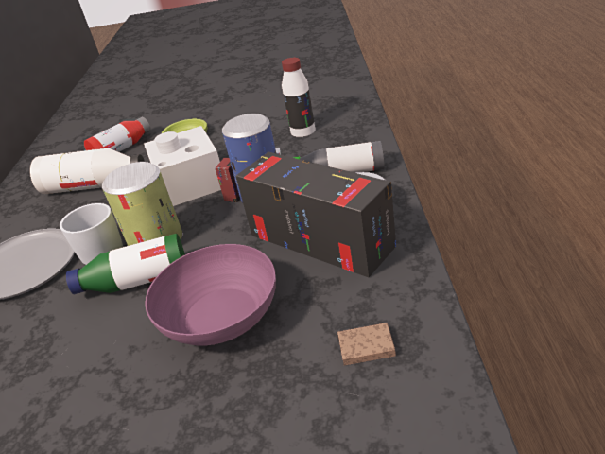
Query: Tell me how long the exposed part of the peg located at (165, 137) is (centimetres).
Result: 2.0 cm
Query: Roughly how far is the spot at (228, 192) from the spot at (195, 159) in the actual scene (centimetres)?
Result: 6.9 cm
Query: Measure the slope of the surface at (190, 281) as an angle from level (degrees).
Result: 49°
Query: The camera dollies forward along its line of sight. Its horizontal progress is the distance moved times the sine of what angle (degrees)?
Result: 54°
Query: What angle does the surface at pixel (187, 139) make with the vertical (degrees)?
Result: 90°
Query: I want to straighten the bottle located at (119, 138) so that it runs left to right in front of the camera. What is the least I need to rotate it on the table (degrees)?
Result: 47°
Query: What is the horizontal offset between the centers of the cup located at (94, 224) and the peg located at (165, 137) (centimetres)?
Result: 17.7 cm
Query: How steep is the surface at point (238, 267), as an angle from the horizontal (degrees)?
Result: 52°
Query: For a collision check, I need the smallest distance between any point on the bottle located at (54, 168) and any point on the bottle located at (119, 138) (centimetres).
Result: 3.9 cm
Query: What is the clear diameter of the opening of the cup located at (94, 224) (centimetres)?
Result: 6.1 cm
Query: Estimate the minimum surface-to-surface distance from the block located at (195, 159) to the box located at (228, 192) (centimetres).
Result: 1.6 cm
